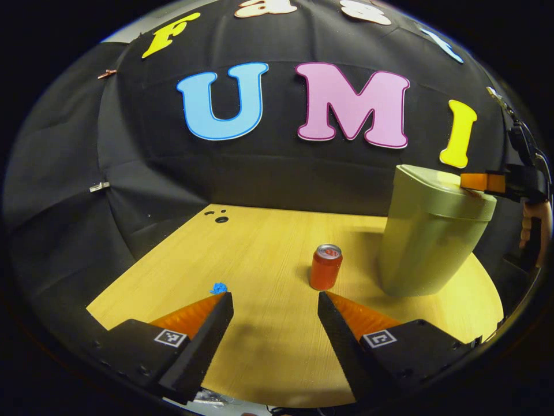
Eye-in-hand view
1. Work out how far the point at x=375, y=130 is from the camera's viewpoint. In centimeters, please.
I'd estimate 46.1 centimeters.
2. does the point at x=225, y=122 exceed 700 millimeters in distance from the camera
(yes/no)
no
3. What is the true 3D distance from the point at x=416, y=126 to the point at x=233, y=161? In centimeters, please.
Approximately 65.3 centimeters.
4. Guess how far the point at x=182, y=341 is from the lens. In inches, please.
Close to 2.3 inches.
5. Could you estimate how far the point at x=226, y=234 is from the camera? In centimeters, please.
About 60.9 centimeters.
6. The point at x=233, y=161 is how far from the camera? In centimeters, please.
It's 64.5 centimeters away.
